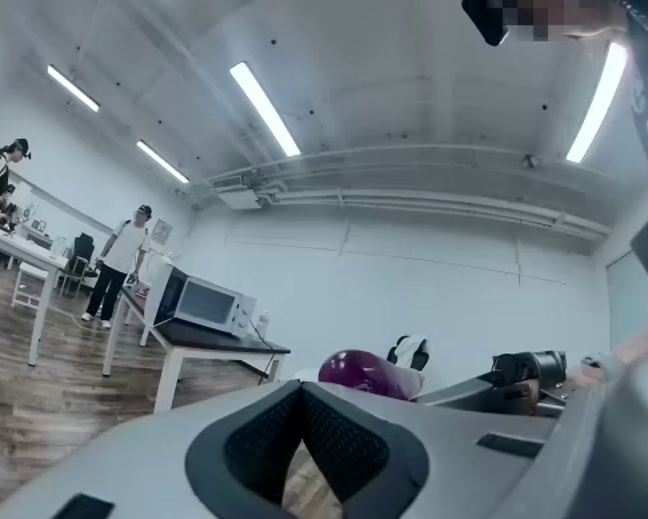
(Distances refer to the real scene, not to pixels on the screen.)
**Question:** What is the Euclidean distance between the spot at pixel <368, 104> and the spot at pixel <239, 328>?
**Answer:** 300 centimeters.

**Question:** What is the Euclidean distance between the spot at pixel <458, 179> and the spot at pixel <355, 115>?
**Answer:** 170 centimeters.

**Question:** What is the Euclidean distance between the spot at pixel <491, 256> and the spot at pixel <156, 234>?
**Answer:** 654 centimeters.

